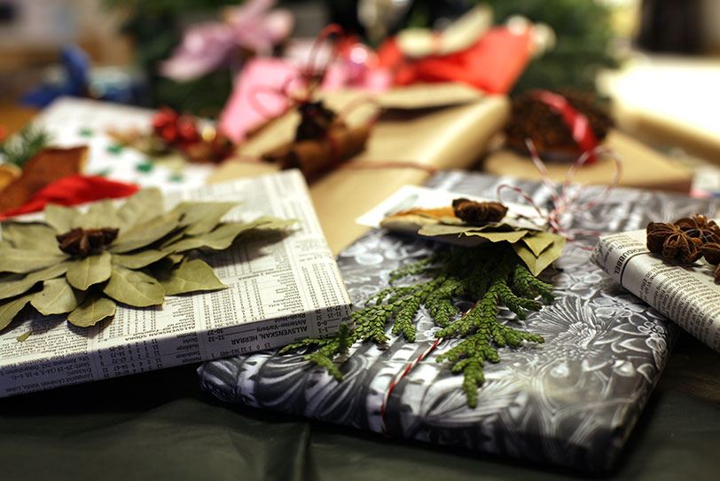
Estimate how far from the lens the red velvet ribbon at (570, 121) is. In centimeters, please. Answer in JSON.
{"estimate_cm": 69.7}

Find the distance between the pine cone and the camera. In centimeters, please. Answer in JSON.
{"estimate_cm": 69.9}

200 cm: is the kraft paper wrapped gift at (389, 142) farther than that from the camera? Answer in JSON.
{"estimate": false}

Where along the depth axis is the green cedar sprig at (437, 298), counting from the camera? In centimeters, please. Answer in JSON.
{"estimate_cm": 51.7}

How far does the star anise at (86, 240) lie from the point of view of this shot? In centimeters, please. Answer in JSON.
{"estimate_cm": 53.5}

